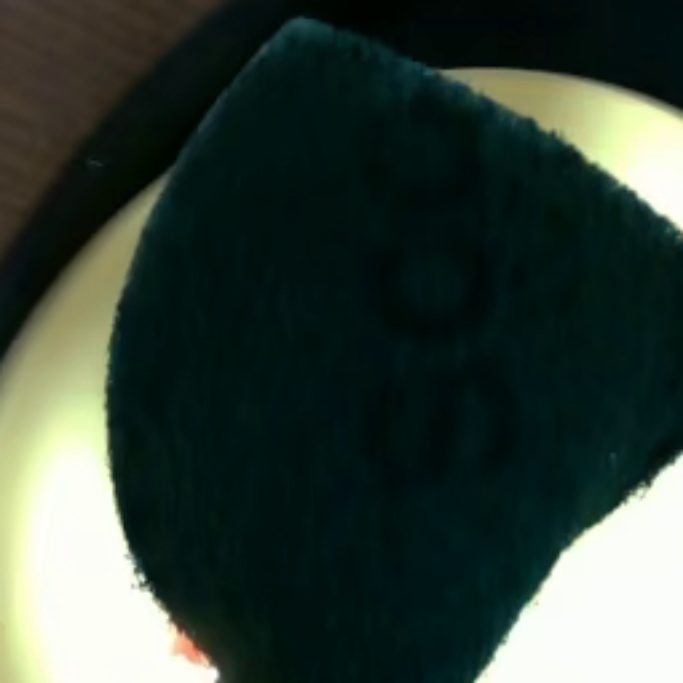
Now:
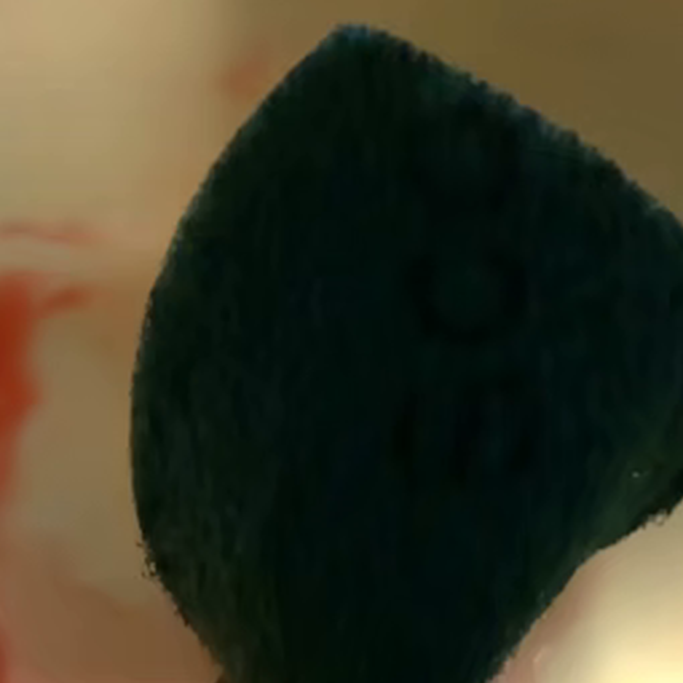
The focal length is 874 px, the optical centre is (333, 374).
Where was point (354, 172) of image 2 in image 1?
moved
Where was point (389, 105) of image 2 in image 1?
moved
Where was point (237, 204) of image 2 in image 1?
moved
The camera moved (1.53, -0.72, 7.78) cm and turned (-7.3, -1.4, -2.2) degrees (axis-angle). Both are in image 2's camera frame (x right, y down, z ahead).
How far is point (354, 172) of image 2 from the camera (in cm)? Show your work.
Same point in image 1: it moved, so can't triangulate
Depth by eye ≈ 6.6 cm
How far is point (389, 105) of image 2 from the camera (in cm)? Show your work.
Same point in image 1: it moved, so can't triangulate
Depth by eye ≈ 6.7 cm
